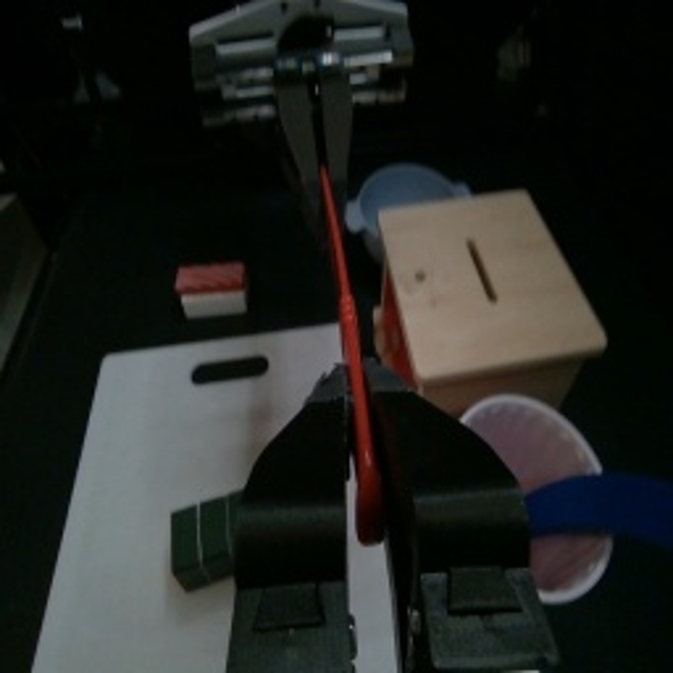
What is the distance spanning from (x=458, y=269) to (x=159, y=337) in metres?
0.299

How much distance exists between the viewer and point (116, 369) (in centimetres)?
39.7

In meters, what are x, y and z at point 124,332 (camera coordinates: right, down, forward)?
(-0.221, -0.004, 0.422)

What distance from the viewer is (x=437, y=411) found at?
0.331 feet

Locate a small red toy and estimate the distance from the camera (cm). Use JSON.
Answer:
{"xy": [206, 277], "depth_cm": 42.1}

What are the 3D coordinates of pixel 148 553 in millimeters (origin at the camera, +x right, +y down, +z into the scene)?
(-147, 125, 314)

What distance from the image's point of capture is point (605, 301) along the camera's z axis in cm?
44.6

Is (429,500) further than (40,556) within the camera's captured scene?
No

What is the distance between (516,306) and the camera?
0.282m

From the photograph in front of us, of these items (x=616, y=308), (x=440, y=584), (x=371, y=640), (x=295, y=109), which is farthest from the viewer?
(x=616, y=308)

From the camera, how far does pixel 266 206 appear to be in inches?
20.65

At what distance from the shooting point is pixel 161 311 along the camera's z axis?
0.436 metres

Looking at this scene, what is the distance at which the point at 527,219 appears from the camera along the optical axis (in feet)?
1.080

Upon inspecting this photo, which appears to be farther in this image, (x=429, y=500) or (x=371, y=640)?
(x=371, y=640)

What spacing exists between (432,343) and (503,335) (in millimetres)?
48

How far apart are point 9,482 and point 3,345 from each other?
12.6cm

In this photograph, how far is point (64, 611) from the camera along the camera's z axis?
0.963 ft

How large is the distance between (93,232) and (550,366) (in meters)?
0.512
